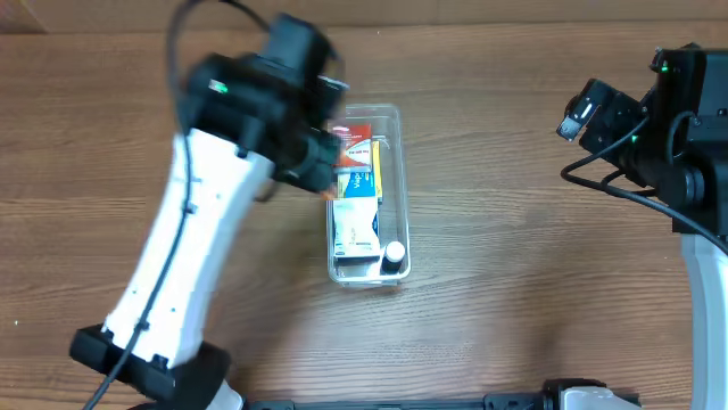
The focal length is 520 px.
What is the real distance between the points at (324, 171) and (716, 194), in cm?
35.5
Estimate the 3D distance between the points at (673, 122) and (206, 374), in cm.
45.3
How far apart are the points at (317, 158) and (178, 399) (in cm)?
27.8
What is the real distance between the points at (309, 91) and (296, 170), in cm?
9.6
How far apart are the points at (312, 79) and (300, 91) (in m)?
0.016
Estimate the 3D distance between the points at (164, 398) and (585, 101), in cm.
48.8
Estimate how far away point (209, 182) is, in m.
0.395
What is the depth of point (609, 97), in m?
0.536
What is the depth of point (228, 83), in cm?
39.7
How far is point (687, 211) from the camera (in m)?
0.400
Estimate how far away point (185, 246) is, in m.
0.394
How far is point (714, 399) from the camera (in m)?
0.385
